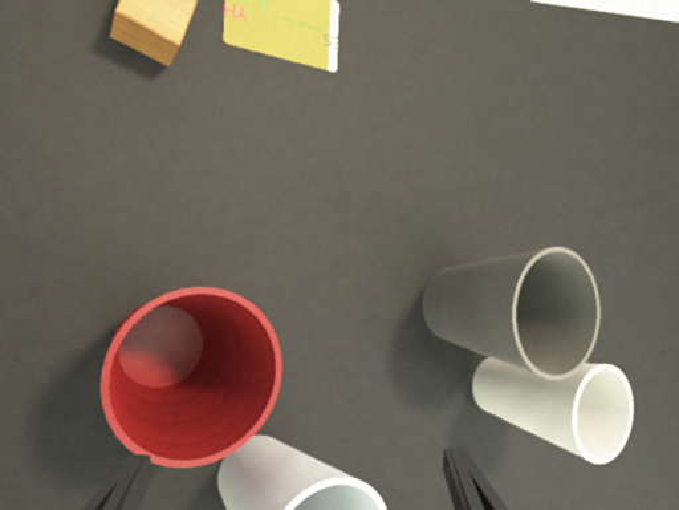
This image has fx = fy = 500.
[INFO] farther from viewpoint the block at (153, 25) vs point (512, 173): point (512, 173)
[INFO] the card at (285, 29) range from camera (centimeters): 35.3
[INFO] depth to the cup at (191, 376) (centimeters): 30.7
[INFO] farthest of point (382, 4) and point (182, 209): point (382, 4)
